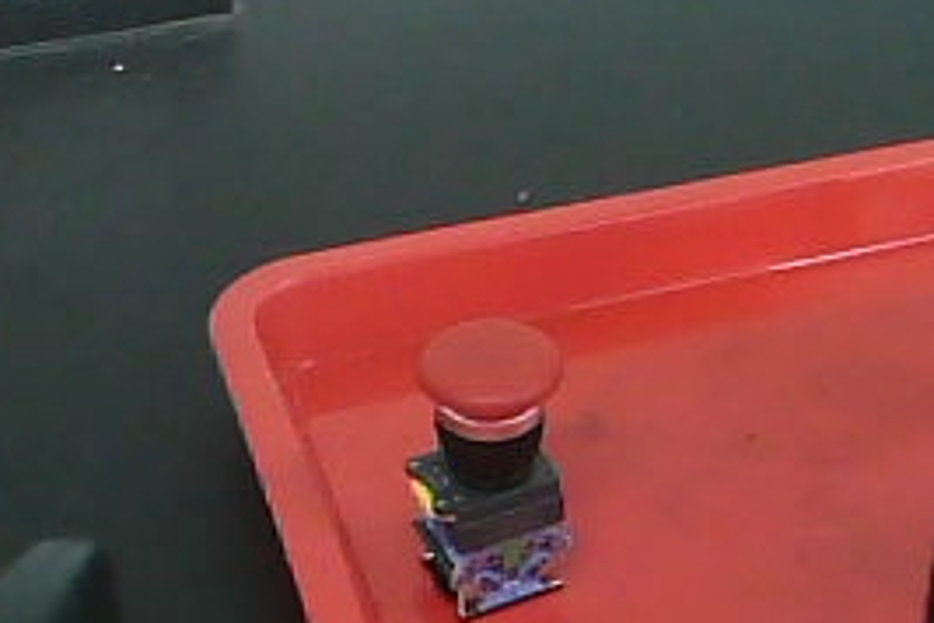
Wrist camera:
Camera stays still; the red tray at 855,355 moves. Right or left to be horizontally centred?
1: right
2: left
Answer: 2: left
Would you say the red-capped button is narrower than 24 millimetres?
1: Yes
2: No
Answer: 2: No
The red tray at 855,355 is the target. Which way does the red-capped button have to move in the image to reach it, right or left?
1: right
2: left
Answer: 1: right
